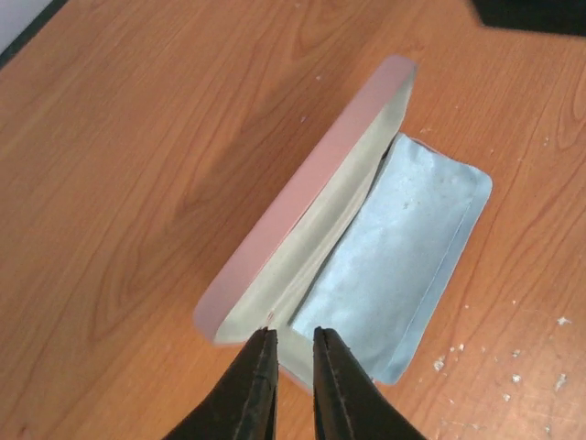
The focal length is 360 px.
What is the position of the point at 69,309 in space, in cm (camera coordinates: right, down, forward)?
(-14.1, 5.6, 22.7)

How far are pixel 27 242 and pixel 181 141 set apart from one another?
0.124 m

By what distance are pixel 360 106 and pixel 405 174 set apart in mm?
82

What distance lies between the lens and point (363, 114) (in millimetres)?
161

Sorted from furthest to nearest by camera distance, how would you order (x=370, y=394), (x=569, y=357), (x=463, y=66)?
(x=463, y=66), (x=569, y=357), (x=370, y=394)

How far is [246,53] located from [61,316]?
0.223 metres

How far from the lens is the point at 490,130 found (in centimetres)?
24.5

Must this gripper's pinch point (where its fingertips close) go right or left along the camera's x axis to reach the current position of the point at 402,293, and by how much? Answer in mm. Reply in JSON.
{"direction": "right", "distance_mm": 65}

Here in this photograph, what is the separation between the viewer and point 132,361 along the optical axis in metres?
0.218

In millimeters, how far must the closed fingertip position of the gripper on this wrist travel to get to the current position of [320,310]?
123

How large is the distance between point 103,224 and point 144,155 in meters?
0.055

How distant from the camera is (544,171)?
0.772 feet

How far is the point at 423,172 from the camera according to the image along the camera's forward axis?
9.01 inches

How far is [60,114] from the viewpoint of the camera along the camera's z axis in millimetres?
264

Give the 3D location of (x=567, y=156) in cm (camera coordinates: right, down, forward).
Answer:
(18.6, -4.3, 23.7)

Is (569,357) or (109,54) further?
(109,54)

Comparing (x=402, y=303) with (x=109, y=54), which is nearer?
(x=402, y=303)

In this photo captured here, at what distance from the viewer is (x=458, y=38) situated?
26.5 centimetres

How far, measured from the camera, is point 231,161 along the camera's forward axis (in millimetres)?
248

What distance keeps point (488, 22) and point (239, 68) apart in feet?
0.608

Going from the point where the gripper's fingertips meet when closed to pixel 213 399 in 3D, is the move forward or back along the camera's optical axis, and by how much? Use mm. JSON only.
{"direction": "back", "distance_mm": 35}

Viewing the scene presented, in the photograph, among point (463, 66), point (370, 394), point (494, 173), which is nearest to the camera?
point (370, 394)

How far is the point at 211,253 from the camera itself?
0.232 meters

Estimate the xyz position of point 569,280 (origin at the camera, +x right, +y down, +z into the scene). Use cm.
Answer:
(17.1, 3.6, 21.7)

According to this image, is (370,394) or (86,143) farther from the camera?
(86,143)

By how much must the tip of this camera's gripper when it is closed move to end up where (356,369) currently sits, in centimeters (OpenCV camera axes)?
(1.2, -0.6, -2.6)

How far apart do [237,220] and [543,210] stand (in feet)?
0.652
